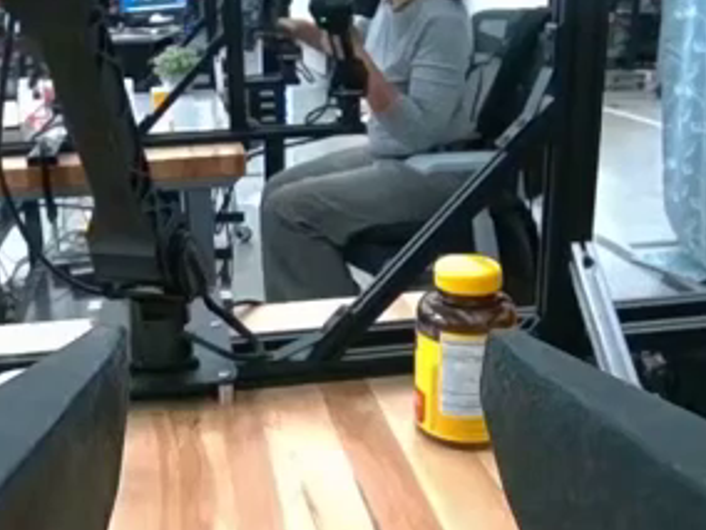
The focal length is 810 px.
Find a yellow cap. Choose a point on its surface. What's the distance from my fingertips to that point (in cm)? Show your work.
Where the fingertips would meet: at (323, 368), depth ≈ 11.0 cm
Yellow cap: at (468, 274), depth ≈ 58.0 cm
Ahead = object depth − fingertip depth = 58.0 − 11.0 = 47.0 cm
Right of the fingertips ≈ 14.8 cm
Down from the fingertips ≈ 1.5 cm
Straight-line distance = √(ahead² + right² + down²) = √(47.0² + 14.8² + 1.5²) = 49.3 cm
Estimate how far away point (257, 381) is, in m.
0.704
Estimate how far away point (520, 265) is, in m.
0.738
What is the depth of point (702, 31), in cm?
266.7
